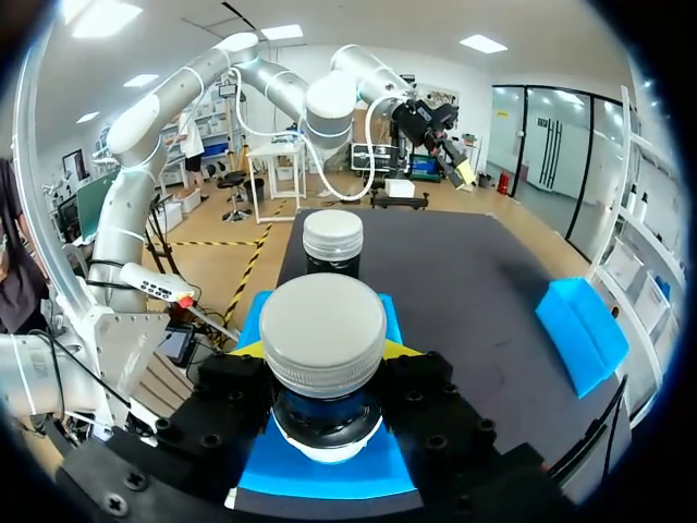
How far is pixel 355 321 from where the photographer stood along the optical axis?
72mm

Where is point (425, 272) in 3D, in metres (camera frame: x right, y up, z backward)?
(0.175, -0.035, -0.428)

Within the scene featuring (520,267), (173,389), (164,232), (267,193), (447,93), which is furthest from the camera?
(447,93)

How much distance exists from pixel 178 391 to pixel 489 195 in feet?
14.549

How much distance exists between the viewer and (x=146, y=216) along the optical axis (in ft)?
1.207

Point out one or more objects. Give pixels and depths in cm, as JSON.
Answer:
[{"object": "held bottle", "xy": [323, 338], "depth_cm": 6.7}]

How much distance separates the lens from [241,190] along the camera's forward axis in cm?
262.6

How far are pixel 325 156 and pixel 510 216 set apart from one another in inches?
127.31

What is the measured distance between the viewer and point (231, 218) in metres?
2.351

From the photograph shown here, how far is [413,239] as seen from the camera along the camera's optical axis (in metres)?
0.531

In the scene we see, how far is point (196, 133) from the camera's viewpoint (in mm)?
2365

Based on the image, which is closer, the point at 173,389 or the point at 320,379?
the point at 320,379

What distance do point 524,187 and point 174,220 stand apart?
5.668 metres

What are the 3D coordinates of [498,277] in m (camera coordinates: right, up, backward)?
(0.352, -0.048, -0.410)

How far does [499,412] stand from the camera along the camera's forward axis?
185 millimetres

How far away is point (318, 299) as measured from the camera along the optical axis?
77mm

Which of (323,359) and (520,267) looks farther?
(520,267)

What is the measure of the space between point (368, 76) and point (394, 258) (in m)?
0.376
